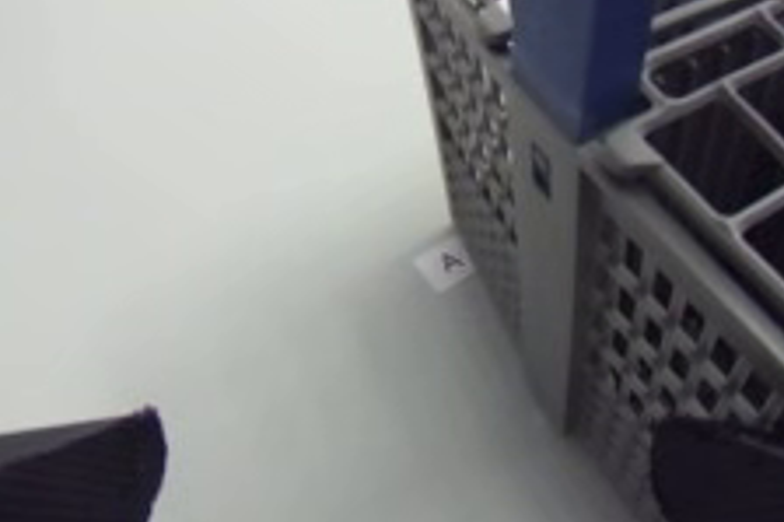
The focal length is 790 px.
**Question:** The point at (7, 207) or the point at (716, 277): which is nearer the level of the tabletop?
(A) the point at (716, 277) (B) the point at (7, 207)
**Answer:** (B)

